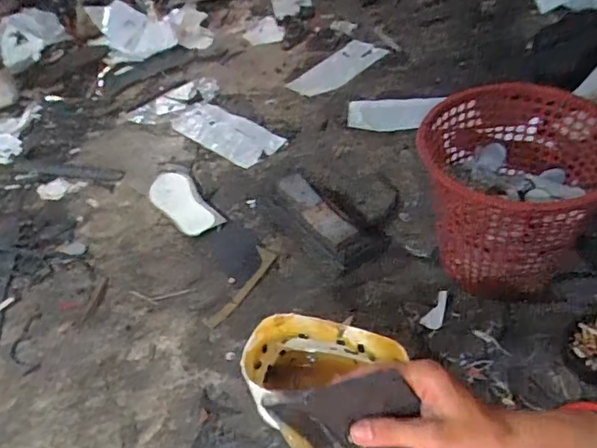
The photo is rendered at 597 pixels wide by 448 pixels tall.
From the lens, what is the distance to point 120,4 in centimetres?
166.0

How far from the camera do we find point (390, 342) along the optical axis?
0.639 metres

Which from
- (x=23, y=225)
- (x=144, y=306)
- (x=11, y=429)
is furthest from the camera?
(x=23, y=225)

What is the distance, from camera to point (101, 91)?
1421 millimetres

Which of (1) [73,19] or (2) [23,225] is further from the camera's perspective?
(1) [73,19]

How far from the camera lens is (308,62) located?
1.380m

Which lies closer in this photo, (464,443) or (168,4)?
(464,443)

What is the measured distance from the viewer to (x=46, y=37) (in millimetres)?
1637

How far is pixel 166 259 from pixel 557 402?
25.68 inches

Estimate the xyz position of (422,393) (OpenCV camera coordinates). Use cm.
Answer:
(9.6, 13.0, 40.0)

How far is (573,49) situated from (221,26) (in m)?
1.037

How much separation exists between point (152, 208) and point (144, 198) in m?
0.042

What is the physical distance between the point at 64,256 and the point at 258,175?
1.320ft

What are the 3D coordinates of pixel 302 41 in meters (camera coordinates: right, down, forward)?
(0.013, -0.505, 1.450)

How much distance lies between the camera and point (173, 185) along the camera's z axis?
1.096 metres

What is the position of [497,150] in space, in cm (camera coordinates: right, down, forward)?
(30.3, -11.1, 79.1)

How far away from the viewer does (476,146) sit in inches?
31.58

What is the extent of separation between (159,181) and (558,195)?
2.523 feet

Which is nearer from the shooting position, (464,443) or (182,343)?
(464,443)

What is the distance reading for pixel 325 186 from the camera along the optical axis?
1015mm

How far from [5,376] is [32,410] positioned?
8.4 cm

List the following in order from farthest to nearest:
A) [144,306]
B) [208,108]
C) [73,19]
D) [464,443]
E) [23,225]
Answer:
[73,19]
[208,108]
[23,225]
[144,306]
[464,443]

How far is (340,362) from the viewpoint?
2.428 feet
